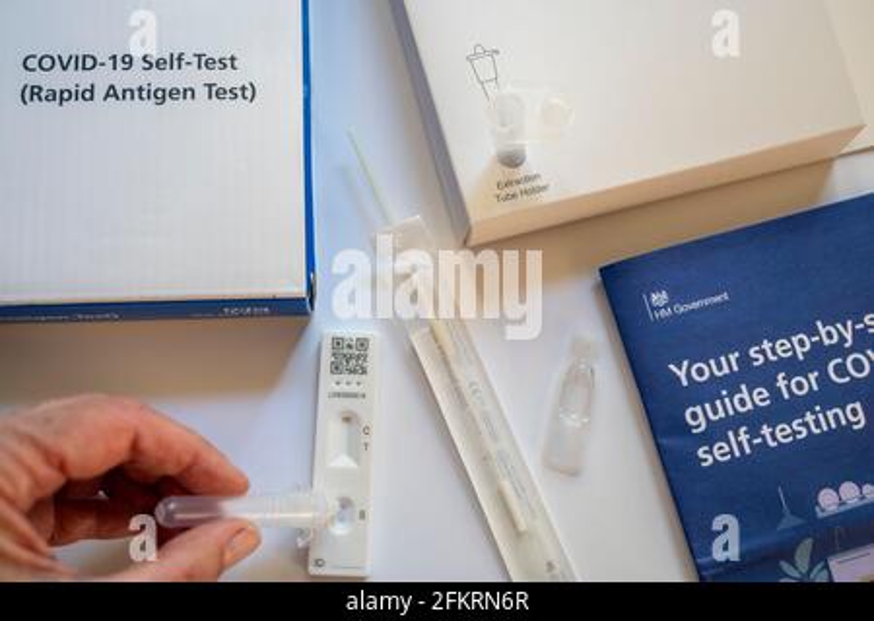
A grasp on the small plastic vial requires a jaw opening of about 1.3 centimetres.
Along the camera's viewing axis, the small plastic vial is 40.7 centimetres out.
